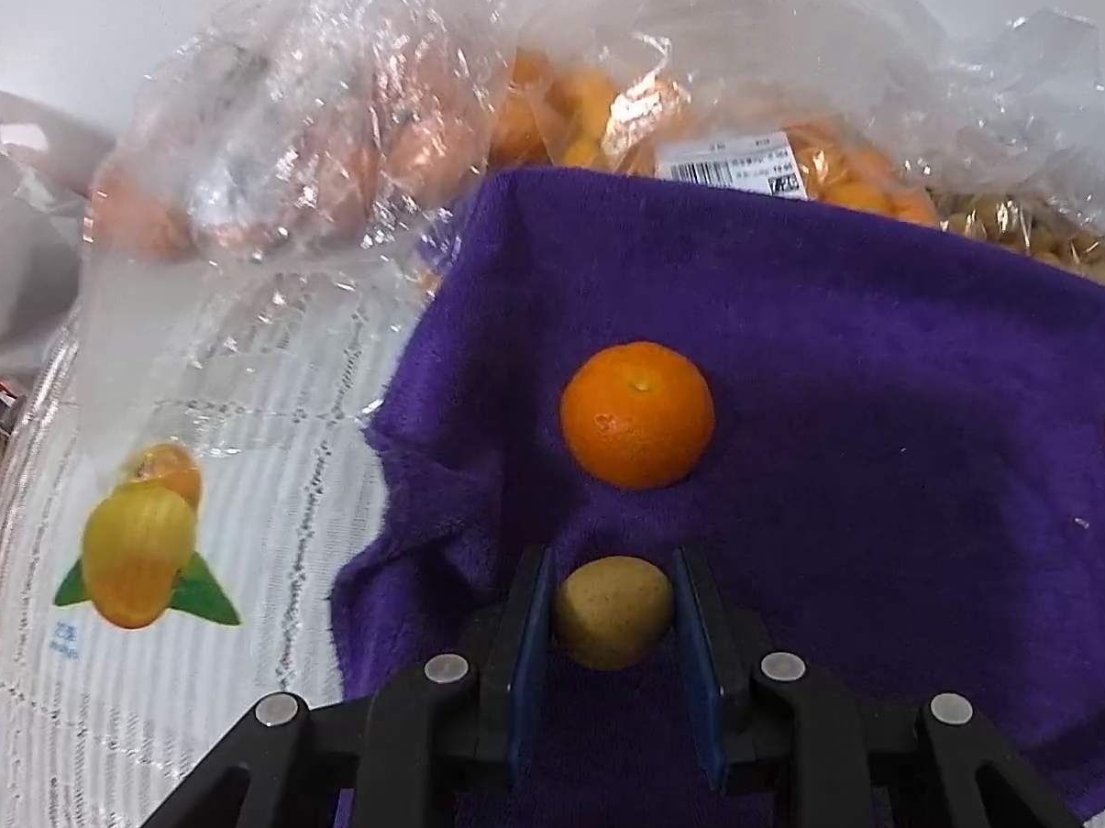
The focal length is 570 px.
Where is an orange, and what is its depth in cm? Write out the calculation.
Pixel: (637, 416)
Opposite edges: (563, 435), (710, 398)
Size in pixels = sqrt((710 - 563)^2 + (435 - 398)^2) = 152 px
Actual size ≈ 3.9 cm
Distance from the camera = focal length * actual size / size in pixels = 570 * 3.9 / 152 = 14.6 cm
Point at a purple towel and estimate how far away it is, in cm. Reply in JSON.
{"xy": [907, 487], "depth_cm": 16.3}
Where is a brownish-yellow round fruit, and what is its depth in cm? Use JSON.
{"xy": [612, 607], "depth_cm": 10.8}
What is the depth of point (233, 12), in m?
0.150
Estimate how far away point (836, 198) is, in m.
0.207
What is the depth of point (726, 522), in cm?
15.2
